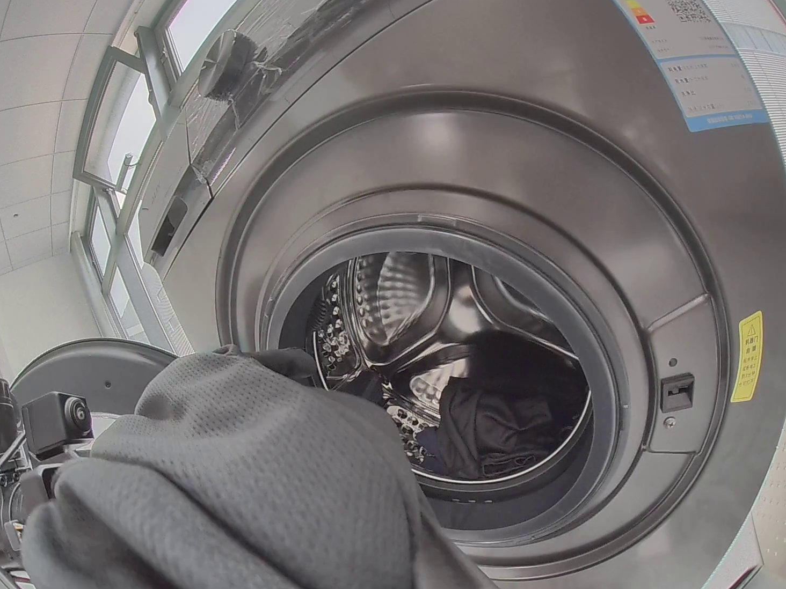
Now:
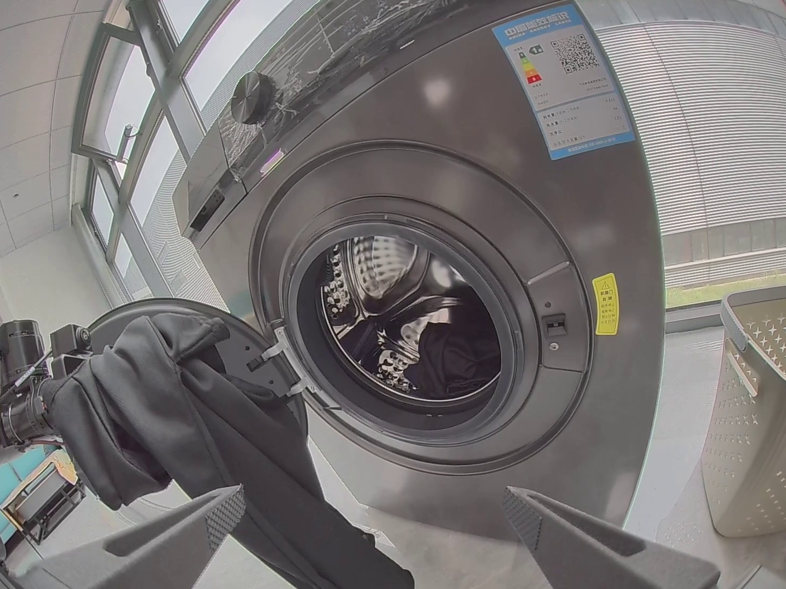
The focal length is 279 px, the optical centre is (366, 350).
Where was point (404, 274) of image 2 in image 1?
[415, 317]
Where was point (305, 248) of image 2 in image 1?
[289, 273]
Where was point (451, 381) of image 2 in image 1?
[486, 455]
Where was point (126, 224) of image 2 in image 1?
[122, 257]
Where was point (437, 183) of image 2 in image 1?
[509, 164]
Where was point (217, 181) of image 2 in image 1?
[178, 185]
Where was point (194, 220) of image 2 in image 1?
[155, 240]
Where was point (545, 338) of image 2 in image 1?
[661, 410]
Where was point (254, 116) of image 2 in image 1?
[224, 85]
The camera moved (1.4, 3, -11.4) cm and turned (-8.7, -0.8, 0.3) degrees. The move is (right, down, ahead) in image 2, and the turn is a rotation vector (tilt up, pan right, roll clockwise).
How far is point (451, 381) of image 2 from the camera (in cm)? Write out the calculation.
Same point in image 1: (486, 455)
Lens distortion: too large to triangulate
Depth by eye ≈ 43.0 cm
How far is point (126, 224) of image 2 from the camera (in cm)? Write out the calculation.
Same point in image 1: (122, 257)
Lens distortion: too large to triangulate
Depth by eye ≈ 183.1 cm
